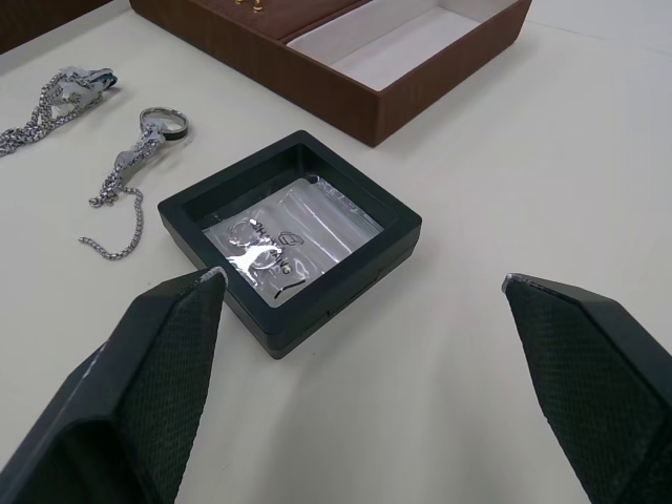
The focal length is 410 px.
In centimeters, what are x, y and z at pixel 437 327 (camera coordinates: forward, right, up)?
(13.8, 3.5, -2.5)

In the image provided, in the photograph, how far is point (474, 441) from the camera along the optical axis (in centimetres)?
11.3

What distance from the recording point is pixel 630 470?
6.3cm

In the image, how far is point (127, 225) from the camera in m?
0.16

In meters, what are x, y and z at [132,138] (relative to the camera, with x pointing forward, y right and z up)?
(0.195, -0.097, 0.055)

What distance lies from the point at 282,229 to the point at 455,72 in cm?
14.0

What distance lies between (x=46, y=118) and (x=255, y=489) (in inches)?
7.77

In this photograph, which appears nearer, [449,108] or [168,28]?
[449,108]

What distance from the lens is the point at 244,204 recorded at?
6.39 inches

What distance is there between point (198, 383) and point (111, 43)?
0.25m

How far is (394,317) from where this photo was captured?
141 mm

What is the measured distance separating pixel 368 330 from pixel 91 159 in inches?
5.85

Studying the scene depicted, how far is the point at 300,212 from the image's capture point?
0.16 m

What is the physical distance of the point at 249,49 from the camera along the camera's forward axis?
212 millimetres

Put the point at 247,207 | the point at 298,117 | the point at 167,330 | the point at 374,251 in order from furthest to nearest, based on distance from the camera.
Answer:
the point at 298,117, the point at 247,207, the point at 374,251, the point at 167,330

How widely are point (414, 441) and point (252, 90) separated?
188 millimetres

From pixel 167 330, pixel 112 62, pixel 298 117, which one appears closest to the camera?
pixel 167 330

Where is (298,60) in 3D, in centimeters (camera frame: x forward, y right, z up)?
(19.2, -1.7, 9.1)

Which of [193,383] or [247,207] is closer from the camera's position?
[193,383]

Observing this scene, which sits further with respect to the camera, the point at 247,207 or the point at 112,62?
the point at 112,62

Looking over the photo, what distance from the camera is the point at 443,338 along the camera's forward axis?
0.14m

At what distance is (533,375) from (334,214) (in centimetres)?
9.0

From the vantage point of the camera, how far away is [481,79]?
23.6 centimetres
